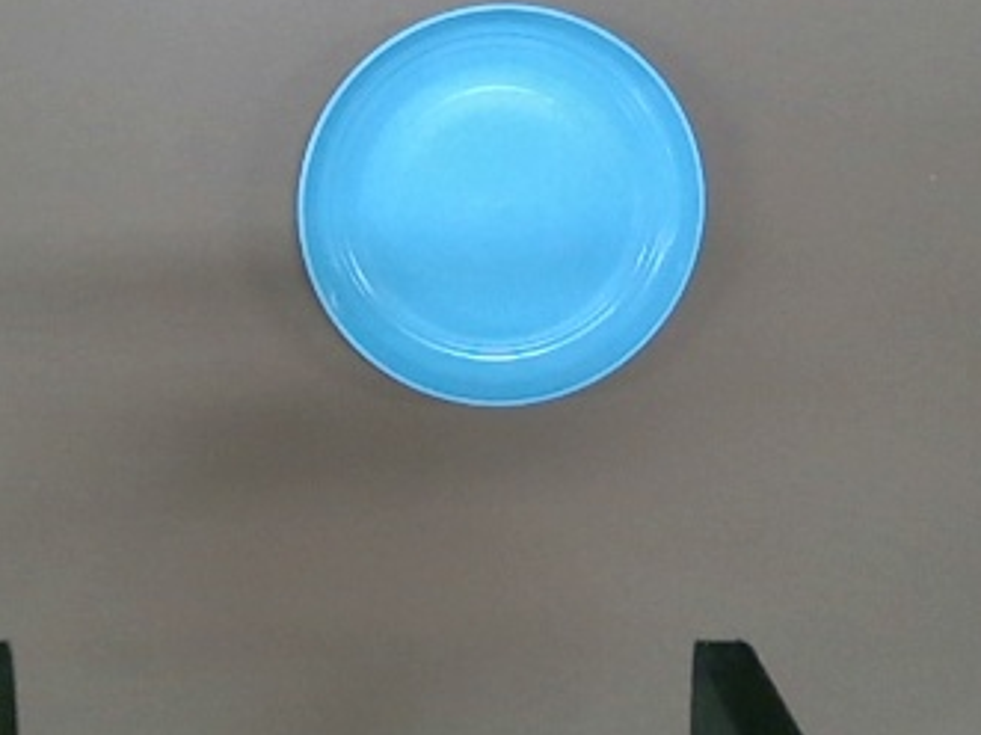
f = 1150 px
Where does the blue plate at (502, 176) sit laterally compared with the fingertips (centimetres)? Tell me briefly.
Looks like 4.5 centimeters to the right.
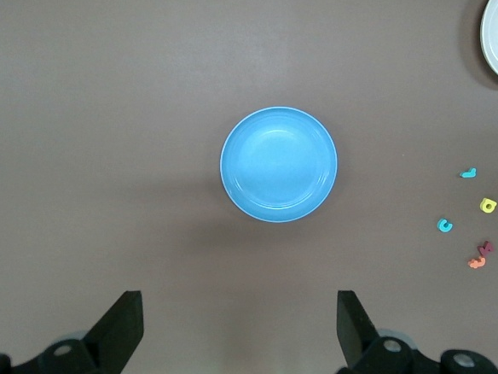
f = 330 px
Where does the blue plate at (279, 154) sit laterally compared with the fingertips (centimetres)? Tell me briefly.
Looks like 4.0 centimeters to the right.
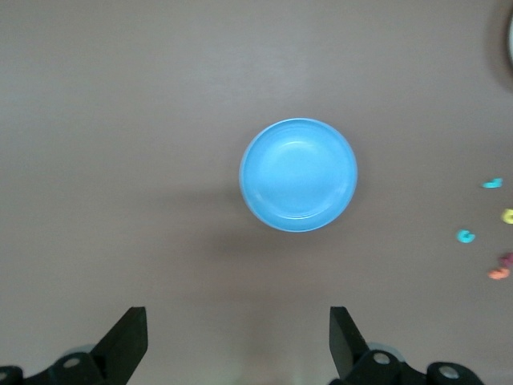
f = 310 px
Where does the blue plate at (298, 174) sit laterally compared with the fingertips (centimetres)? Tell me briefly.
Looks like 7.9 centimeters to the right.
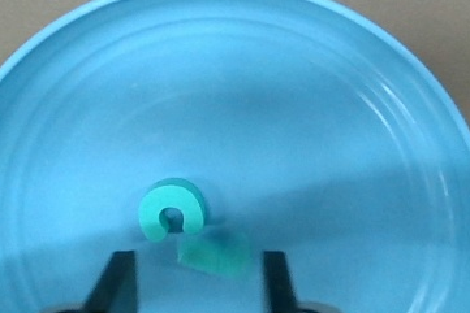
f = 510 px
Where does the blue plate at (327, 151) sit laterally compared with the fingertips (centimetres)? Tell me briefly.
Looks like 4.7 centimeters to the right.
